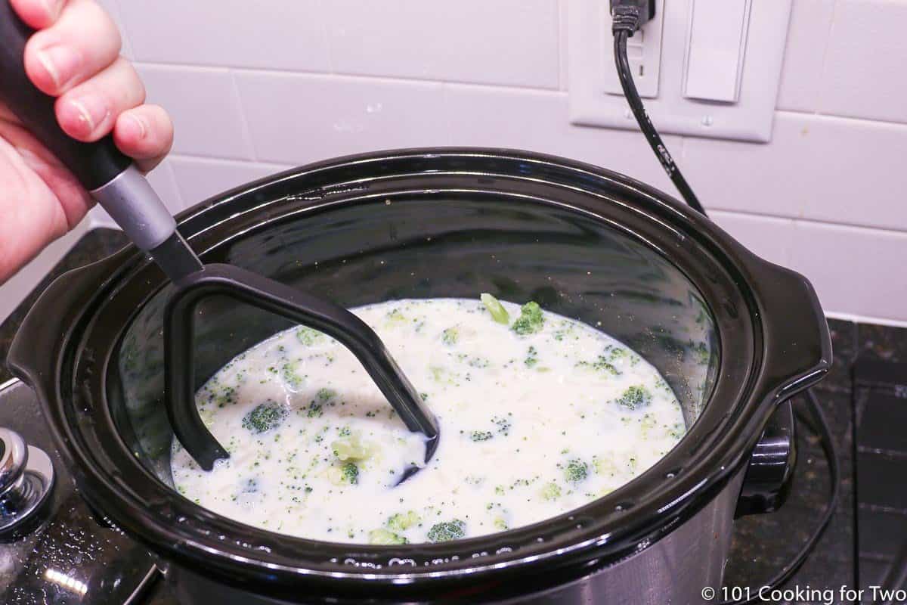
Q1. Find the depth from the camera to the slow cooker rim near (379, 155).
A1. around 65 cm

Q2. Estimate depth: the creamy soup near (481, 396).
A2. around 66 cm

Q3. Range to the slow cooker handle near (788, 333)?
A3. around 53 cm

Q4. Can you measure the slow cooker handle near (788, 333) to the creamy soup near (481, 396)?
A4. around 17 cm

